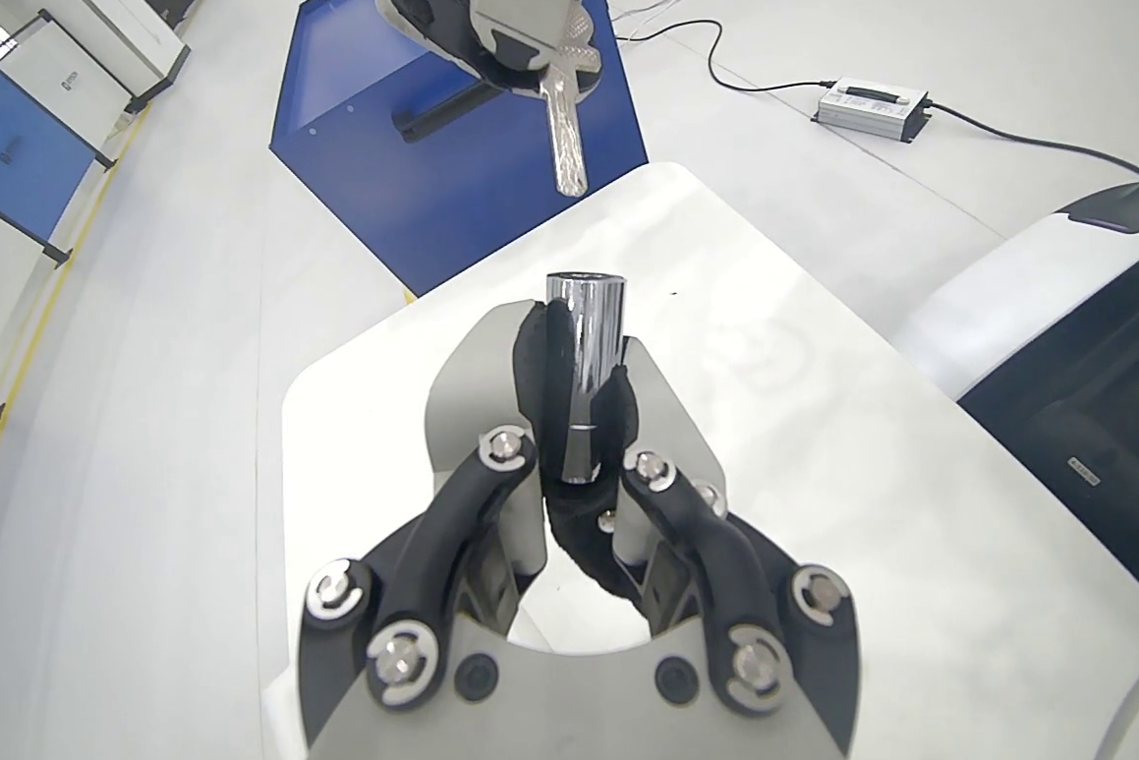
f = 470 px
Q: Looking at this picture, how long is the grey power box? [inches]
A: 11.4 inches
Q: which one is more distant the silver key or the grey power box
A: The grey power box
